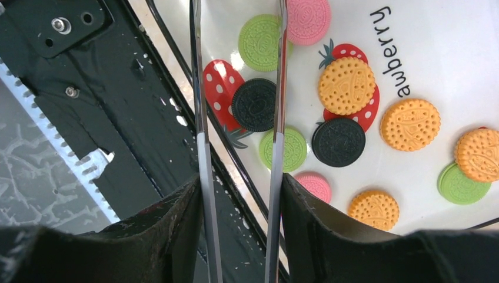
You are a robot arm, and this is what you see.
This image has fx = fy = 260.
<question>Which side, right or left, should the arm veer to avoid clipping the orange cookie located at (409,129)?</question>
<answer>Left</answer>
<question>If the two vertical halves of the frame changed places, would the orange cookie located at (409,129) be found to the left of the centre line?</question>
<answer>Yes</answer>
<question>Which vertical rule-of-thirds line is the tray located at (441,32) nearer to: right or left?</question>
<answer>Right</answer>
